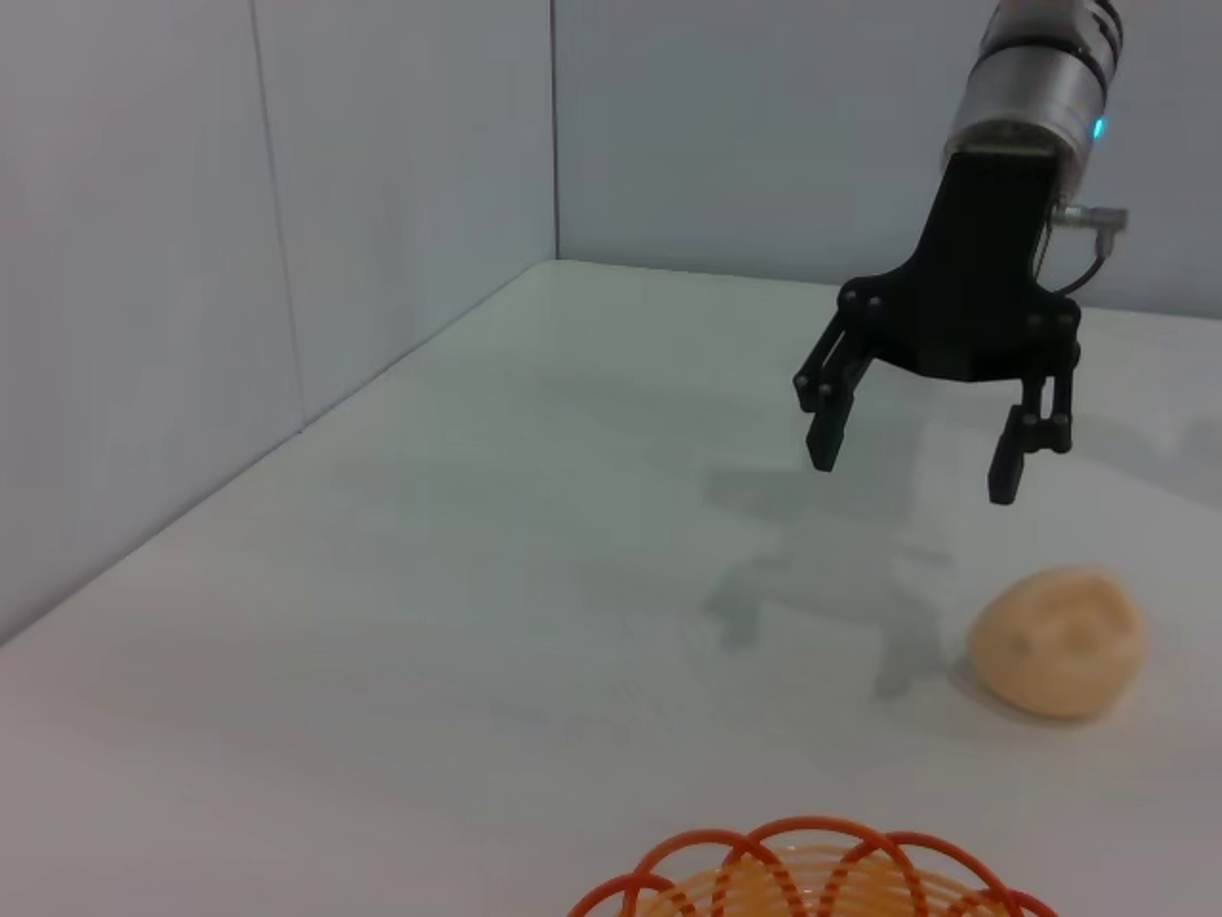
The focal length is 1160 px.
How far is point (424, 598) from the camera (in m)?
0.523
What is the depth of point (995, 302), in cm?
43.7
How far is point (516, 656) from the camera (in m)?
0.485
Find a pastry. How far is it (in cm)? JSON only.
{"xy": [1058, 644], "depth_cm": 43.9}
